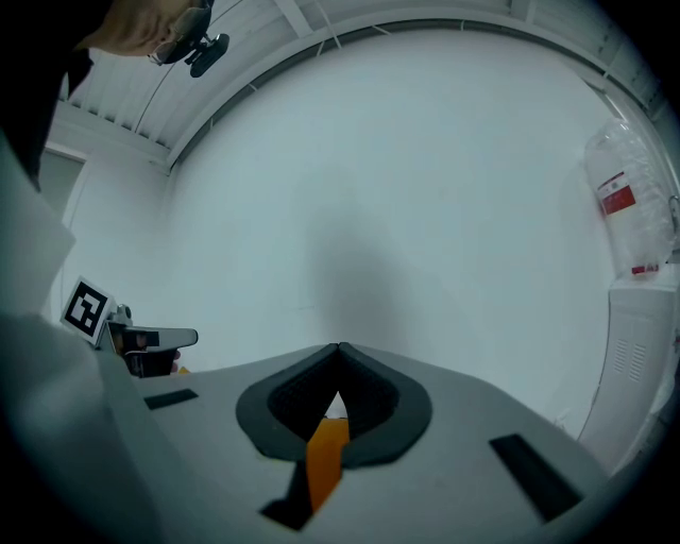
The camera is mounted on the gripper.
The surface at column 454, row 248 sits 339 mm from the camera.
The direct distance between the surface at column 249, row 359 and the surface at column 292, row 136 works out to 929 mm.
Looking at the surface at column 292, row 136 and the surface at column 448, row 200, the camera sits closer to the surface at column 448, row 200.
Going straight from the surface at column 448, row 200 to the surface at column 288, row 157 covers 584 mm.
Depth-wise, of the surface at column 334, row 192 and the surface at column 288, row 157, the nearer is the surface at column 334, row 192.
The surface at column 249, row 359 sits 528 mm from the camera.
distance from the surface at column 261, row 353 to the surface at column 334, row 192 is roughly 598 mm
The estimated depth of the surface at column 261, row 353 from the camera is 507 mm.
